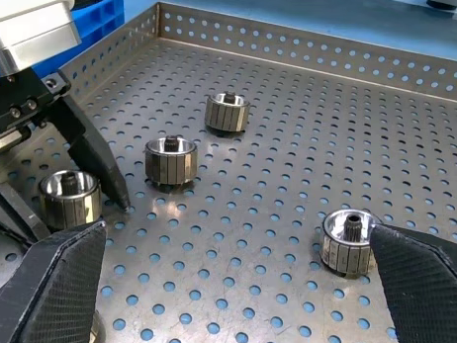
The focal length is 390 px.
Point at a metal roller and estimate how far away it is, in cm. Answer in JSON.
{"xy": [347, 227], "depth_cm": 22.1}
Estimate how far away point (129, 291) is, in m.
0.207
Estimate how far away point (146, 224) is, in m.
0.241
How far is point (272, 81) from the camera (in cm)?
39.9
